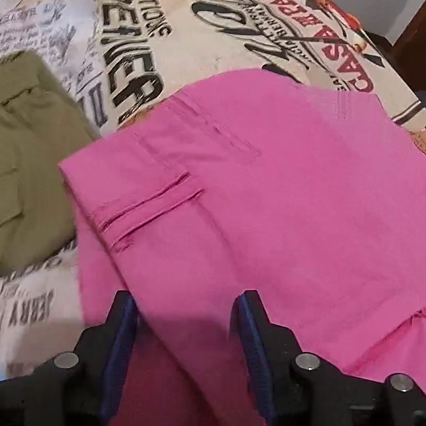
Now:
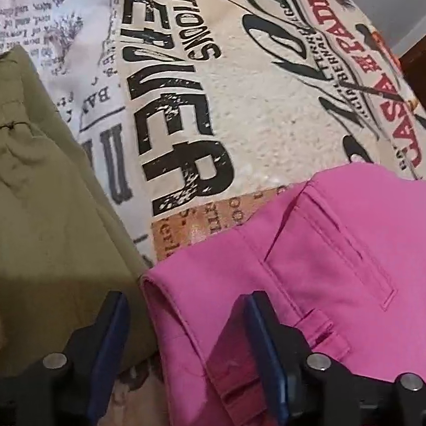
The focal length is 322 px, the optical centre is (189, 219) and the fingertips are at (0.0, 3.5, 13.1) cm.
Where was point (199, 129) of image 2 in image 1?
[145, 69]
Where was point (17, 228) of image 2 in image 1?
[34, 147]
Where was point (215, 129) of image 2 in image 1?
[158, 70]
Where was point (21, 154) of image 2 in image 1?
[37, 104]
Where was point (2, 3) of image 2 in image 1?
[16, 24]
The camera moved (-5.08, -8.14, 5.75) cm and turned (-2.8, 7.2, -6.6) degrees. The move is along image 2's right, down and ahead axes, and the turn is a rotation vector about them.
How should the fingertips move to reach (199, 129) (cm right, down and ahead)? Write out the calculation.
Match in image 1: (145, 69)
Lens distortion: too large to triangulate
Depth ≈ 15.0 cm
Right of the camera = (x - centre x) · depth / focal length = (199 - 189) · 15.0 / 322 = 0.5 cm
Down from the camera = (y - centre y) · depth / focal length = (129 - 219) · 15.0 / 322 = -4.2 cm
From the fingertips = (right, down, depth) - fingertips = (0.5, -4.2, 15.0) - (0.0, 3.5, 13.1) = (0.5, -7.7, 1.9) cm
Would the fingertips close on that exact spot? no
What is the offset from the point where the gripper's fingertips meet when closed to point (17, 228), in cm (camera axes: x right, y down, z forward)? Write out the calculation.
Match in image 1: (34, 147)
Lens distortion: too large to triangulate
Depth ≈ 13.5 cm
Right of the camera ≈ -8.0 cm
Down from the camera ≈ 0.5 cm
From the fingertips = (right, down, depth) - fingertips = (-8.0, 0.5, 13.5) - (0.0, 3.5, 13.1) = (-8.0, -3.0, 0.4) cm
Would the fingertips close on that exact spot? no
